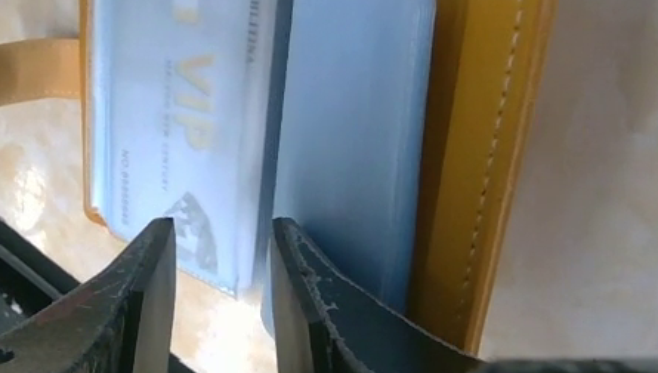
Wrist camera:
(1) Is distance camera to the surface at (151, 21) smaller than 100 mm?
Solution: no
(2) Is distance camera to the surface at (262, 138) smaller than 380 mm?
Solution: yes
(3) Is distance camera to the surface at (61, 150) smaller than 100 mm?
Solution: no
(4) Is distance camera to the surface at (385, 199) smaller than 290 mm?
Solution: yes
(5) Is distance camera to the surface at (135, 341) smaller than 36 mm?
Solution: no
